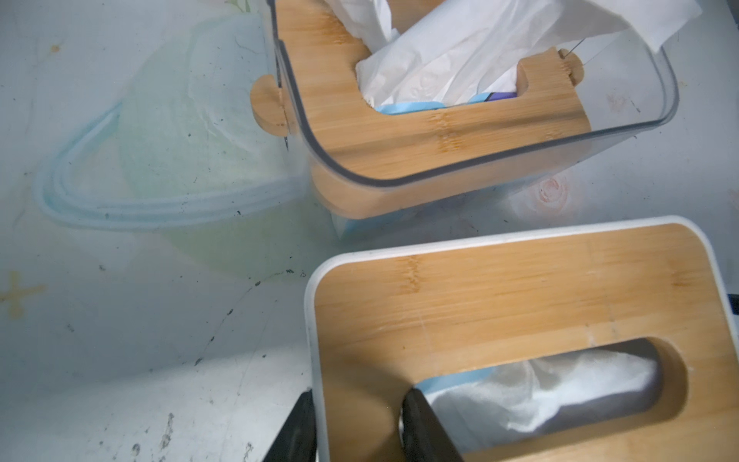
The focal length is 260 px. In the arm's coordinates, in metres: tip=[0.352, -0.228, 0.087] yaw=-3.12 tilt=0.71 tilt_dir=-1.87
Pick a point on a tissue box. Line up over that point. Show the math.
Tissue box: at (386, 164)
Where the gripper would land: (361, 394)
Error right in the image ≈ 0.013 m
Error up in the image ≈ 0.087 m
Image right, in the arm's axes = (cos(yaw), sin(yaw)) = (cos(-3.12), sin(-3.12)) = (-1.000, -0.022)
Image up, in the arm's axes = (-sin(yaw), cos(yaw)) = (0.022, -1.000)
Move = error right · image right + error up · image up = 0.013 · (-1.000, -0.022) + 0.087 · (0.022, -1.000) = (-0.011, -0.087) m
New position = tip + move = (0.352, -0.228) + (-0.011, -0.087) = (0.341, -0.315) m
Length of the move = √((-0.011)² + (-0.087)²) = 0.088 m
Already lined up (within 0.02 m)? 0.088 ≥ 0.02, so no
